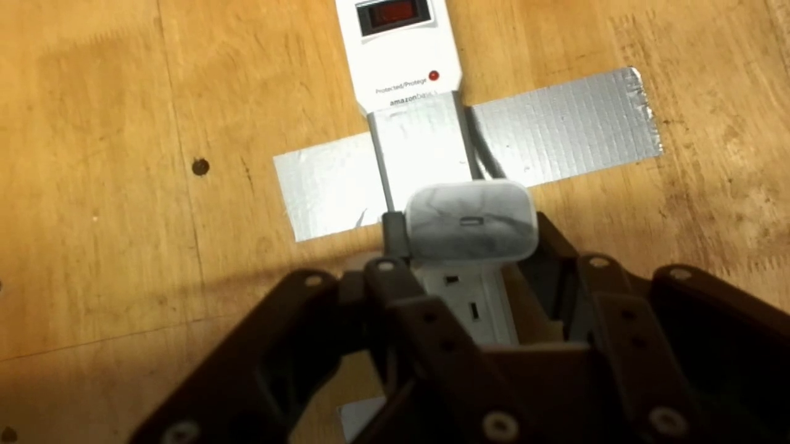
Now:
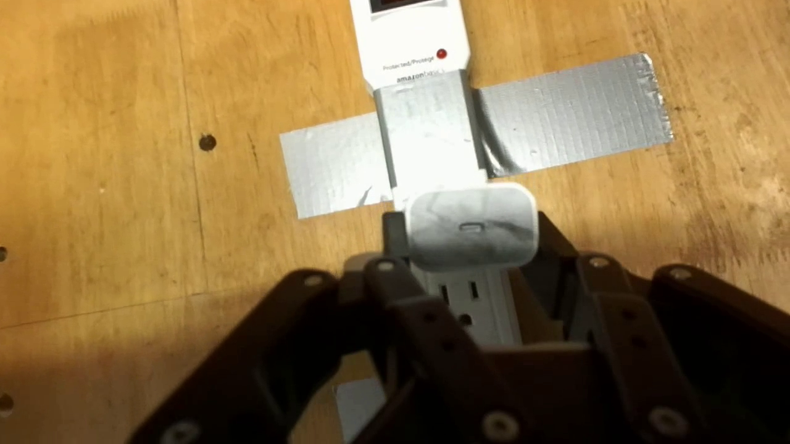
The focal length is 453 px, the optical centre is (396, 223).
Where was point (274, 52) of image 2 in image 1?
[264, 73]
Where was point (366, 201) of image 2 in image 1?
[363, 222]
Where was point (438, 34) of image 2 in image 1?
[429, 55]
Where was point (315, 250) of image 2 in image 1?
hidden
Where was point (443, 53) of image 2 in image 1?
[435, 75]
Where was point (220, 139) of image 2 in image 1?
[213, 163]
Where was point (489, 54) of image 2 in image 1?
[480, 71]
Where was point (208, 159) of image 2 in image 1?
[202, 184]
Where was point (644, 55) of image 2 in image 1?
[633, 69]
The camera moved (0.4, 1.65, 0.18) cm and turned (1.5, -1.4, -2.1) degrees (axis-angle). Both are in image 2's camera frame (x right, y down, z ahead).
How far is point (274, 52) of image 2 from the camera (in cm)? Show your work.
Match in image 1: (264, 73)
Lens distortion: small
Without the rotation = (264, 73) rotated by (-1.5, 1.4, 2.1) degrees = (282, 83)
Parallax in y = 83 - 52 = 31 px
Pixels from centre = 83 - 223 = -140 px
Depth = (focal length · move down - pixels from centre · move ahead) / parallax = (453 · 1.65 - (-140) · 0.18) / 31 = (747.45 - (-25.2)) / 31 = 772.65 / 31 = 24.9 cm
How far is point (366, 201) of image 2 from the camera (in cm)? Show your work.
Match in image 1: (363, 222)
Lens distortion: small
Without the rotation = (363, 222) rotated by (-1.5, 1.4, 2.1) degrees = (374, 233)
Parallax in y = 233 - 201 = 32 px
Pixels from centre = 233 - 223 = 10 px
Depth = (focal length · move down - pixels from centre · move ahead) / parallax = (453 · 1.65 - 10 · 0.18) / 32 = (747.45 - 1.8) / 32 = 745.65 / 32 = 23.3 cm
